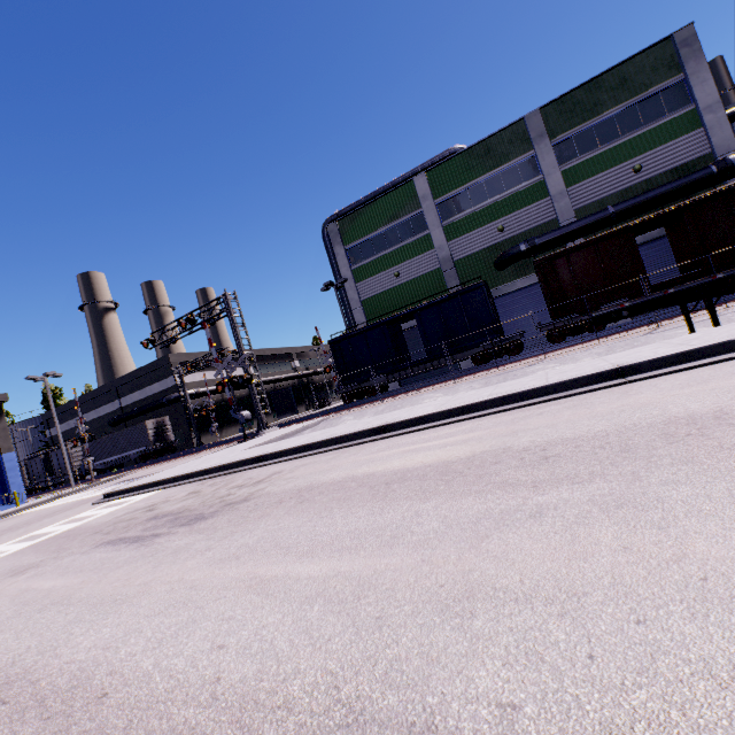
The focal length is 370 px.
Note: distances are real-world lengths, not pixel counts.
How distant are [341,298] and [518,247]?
579 inches

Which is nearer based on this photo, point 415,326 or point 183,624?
point 183,624

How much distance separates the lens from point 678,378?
5703 millimetres

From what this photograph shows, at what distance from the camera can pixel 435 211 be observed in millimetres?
27047

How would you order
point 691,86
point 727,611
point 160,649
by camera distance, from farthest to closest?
point 691,86 → point 160,649 → point 727,611

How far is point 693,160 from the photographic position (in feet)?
68.4

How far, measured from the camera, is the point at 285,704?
1.69 meters

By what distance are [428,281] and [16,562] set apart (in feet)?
84.8

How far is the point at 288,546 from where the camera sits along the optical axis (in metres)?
3.65

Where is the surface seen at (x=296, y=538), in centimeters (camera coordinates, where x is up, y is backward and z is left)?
(-176, -380, 73)

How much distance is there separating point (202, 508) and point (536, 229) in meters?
25.7

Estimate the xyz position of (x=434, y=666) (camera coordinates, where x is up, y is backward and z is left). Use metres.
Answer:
(-1.34, -1.65, -0.30)

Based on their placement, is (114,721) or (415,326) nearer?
(114,721)

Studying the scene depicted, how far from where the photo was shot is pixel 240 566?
349 centimetres

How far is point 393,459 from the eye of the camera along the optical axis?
19.9 ft

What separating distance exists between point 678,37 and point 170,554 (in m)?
32.8

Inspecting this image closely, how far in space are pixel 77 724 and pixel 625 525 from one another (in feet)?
10.9

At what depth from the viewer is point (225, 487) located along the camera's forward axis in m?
8.52

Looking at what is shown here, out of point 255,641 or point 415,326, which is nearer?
point 255,641

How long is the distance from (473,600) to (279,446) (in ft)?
34.3

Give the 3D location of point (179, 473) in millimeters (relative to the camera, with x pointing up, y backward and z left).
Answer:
(-3652, -12633, 6455)

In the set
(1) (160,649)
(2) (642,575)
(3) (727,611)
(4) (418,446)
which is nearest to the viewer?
(3) (727,611)

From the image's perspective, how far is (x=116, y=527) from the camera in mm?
7617
